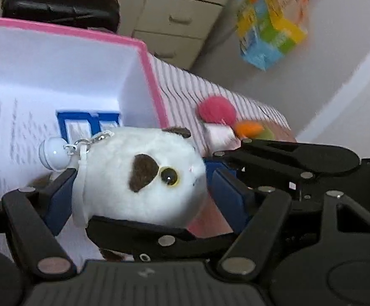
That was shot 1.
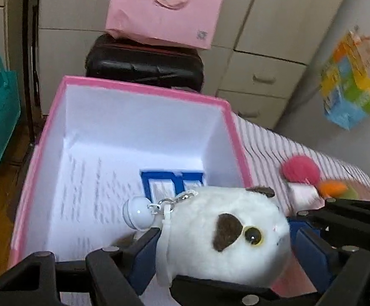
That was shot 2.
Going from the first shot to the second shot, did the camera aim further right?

no

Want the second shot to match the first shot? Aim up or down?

down

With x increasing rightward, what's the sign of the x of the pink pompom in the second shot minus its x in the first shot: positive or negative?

positive

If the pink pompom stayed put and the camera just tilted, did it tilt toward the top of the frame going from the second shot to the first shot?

no

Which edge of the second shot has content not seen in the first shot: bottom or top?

top

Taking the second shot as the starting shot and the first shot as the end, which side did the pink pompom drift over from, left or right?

right

